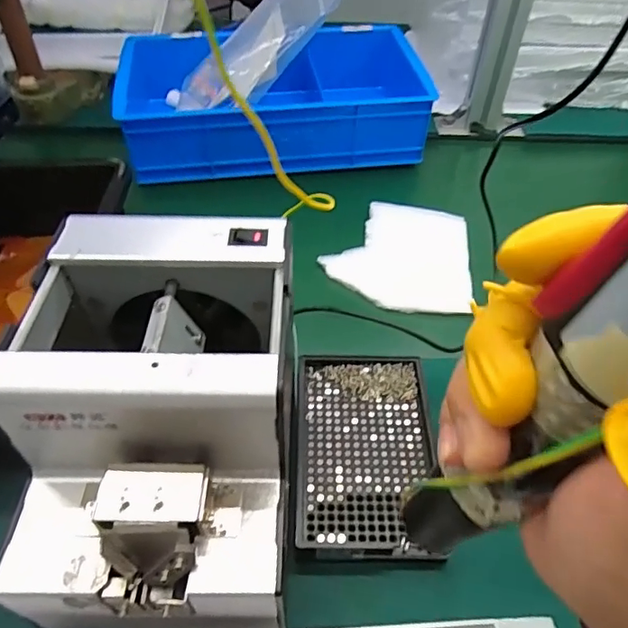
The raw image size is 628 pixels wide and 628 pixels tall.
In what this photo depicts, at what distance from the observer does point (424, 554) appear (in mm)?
300

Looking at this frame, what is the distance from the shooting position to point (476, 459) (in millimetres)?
150

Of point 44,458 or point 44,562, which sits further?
point 44,458

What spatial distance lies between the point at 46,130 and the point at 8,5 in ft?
0.46

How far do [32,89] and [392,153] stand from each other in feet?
1.46

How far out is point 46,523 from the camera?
0.780ft

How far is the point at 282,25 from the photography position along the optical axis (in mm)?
540

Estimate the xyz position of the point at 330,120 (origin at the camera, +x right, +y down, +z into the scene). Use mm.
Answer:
(18, -213, 568)

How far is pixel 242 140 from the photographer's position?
594 millimetres

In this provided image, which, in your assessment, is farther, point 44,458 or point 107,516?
point 44,458

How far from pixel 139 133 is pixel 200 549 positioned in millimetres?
446

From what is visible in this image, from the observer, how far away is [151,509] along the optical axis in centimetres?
22.3

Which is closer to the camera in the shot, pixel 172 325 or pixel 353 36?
pixel 172 325

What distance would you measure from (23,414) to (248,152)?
457mm

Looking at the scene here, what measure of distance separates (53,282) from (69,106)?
0.52m

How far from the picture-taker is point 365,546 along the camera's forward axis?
0.30 metres

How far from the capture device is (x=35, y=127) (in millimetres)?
646

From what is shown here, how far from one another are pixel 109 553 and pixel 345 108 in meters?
0.49

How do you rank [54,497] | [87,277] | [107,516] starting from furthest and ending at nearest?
[87,277] → [54,497] → [107,516]

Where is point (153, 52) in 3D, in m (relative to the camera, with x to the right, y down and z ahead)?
(-0.198, -0.323, 0.638)

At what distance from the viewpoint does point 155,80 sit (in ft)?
2.17

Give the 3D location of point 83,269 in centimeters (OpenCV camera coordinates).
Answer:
(-12.4, -2.4, 27.8)

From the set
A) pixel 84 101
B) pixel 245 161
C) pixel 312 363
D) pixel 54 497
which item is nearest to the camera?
pixel 54 497
